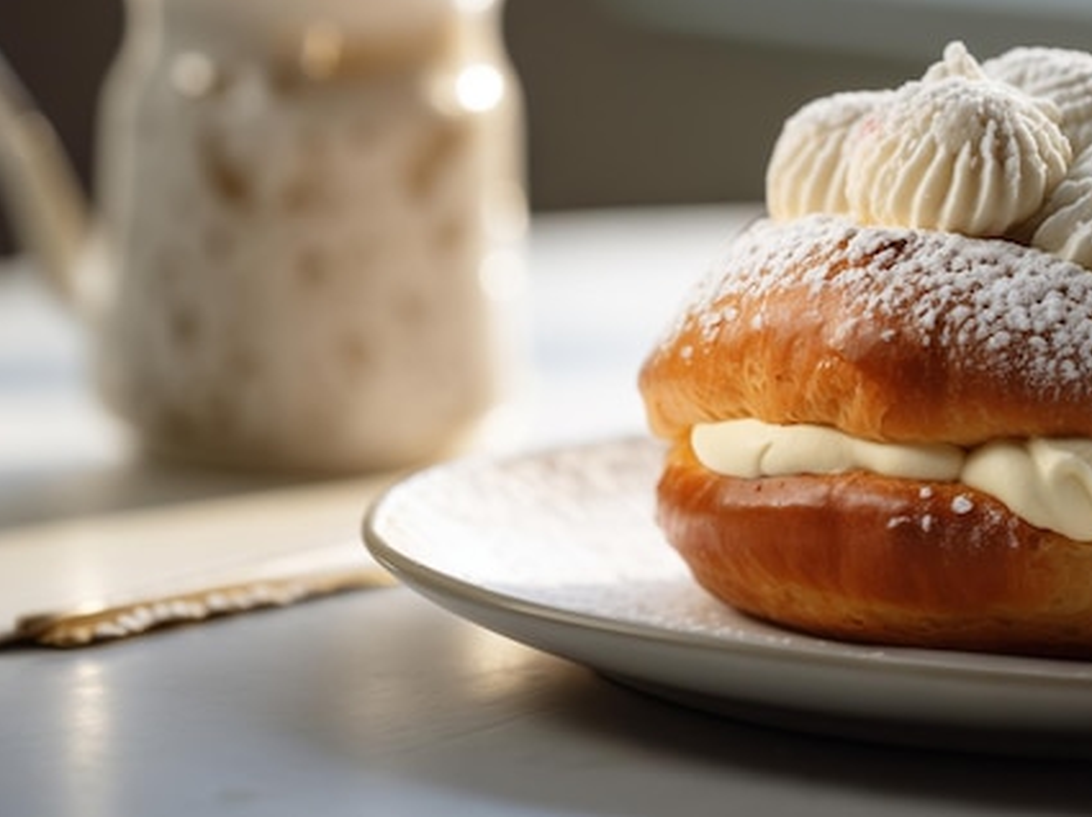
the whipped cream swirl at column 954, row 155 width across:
3 centimetres
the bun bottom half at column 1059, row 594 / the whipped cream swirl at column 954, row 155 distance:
6 centimetres
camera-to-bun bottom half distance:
53 centimetres
